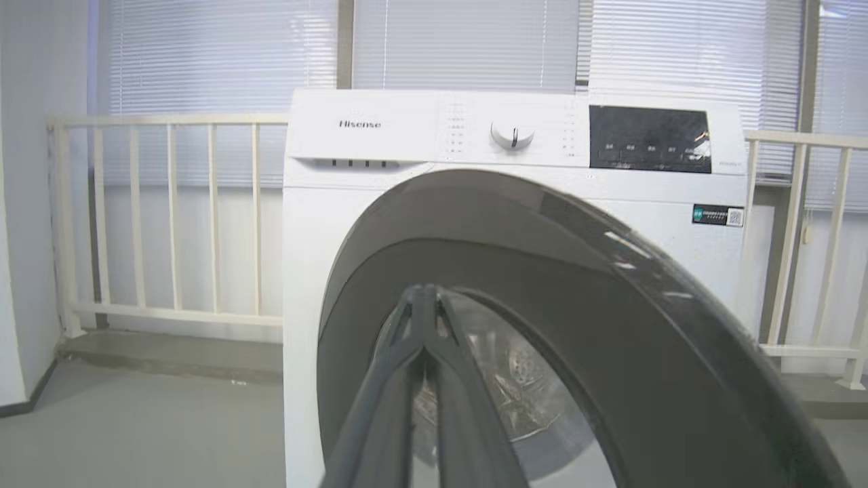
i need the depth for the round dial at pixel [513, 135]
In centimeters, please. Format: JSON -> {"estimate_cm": 38.8}
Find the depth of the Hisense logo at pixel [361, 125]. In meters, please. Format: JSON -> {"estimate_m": 0.410}
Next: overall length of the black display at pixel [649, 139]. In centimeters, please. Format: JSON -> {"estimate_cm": 14.2}
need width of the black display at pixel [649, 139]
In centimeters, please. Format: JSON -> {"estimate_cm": 7.5}
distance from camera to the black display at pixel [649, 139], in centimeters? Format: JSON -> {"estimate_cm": 38.9}
